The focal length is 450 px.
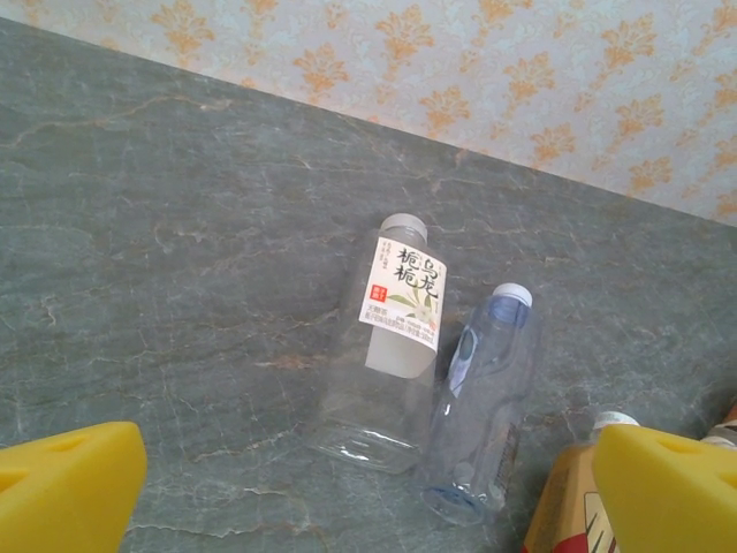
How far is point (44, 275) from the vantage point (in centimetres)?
29.4

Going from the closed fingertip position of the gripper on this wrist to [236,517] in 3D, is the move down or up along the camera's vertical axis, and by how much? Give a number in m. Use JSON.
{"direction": "down", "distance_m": 0.098}

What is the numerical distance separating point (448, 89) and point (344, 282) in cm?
26.5

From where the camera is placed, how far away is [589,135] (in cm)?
52.9

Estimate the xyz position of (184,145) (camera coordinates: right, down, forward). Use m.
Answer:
(-0.159, -0.118, 0.402)

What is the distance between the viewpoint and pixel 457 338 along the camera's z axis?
369 mm

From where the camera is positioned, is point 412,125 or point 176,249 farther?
point 412,125

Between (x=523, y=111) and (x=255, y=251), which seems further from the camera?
(x=523, y=111)

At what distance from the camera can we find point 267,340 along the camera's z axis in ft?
1.04

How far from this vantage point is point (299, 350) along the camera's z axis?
0.32 metres

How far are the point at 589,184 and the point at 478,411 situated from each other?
0.43m

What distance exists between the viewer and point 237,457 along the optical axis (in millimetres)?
266

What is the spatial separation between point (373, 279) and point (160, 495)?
0.586 ft

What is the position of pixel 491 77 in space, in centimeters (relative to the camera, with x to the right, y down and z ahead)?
(13.6, -21.2, 47.8)

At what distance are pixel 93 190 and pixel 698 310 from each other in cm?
60.2

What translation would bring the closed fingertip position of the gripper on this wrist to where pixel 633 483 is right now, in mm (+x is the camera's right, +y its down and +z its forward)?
(49, 3, -11)

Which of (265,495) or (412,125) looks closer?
(265,495)

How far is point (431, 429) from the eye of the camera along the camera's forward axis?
0.28m

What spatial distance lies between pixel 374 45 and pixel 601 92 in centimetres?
25.2

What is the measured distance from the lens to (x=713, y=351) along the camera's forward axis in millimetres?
458

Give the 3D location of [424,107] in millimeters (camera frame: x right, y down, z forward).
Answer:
(69, -190, 507)

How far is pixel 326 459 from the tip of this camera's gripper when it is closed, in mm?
204

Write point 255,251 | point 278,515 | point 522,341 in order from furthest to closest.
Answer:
point 255,251, point 522,341, point 278,515

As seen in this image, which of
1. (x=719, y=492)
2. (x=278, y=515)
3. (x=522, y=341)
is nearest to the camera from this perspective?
(x=719, y=492)

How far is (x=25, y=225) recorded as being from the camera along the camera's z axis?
311 mm

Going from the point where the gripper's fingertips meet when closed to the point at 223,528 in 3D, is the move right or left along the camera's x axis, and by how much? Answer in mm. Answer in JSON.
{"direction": "left", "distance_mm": 76}

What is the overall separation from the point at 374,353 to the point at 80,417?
172 millimetres
